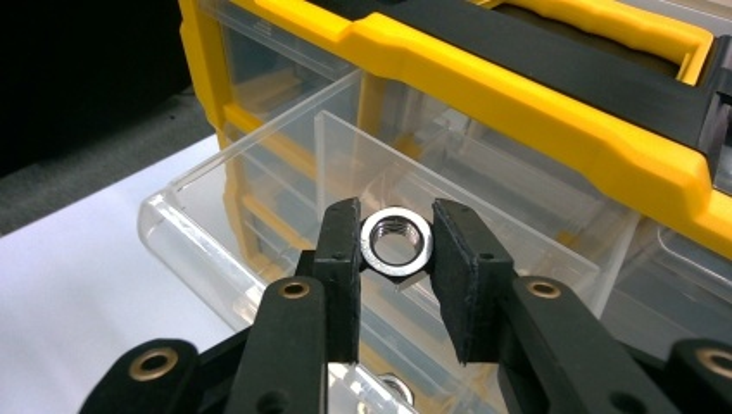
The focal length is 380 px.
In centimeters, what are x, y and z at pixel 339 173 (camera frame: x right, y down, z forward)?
(-1.1, -1.5, 16.6)

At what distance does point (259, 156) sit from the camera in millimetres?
138

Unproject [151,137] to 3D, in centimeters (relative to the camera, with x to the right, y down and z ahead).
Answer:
(-81.7, -26.6, 142.5)

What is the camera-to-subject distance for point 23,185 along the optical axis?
3.882ft

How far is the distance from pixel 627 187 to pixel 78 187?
1506 millimetres

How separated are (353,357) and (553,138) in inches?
3.82

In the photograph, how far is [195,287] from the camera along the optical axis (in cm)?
10.6

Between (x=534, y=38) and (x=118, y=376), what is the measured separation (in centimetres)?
17.8

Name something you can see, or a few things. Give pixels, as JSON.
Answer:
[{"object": "steel nut", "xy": [394, 242]}]

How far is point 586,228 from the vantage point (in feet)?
0.471

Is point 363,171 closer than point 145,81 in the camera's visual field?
Yes

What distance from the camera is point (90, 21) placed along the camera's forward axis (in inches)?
43.29

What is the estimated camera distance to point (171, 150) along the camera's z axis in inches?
54.77

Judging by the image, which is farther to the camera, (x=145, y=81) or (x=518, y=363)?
(x=145, y=81)

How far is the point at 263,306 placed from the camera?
0.066m

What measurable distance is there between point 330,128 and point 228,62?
138 millimetres

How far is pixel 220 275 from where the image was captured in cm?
9.8

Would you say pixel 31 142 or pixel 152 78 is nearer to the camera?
pixel 31 142
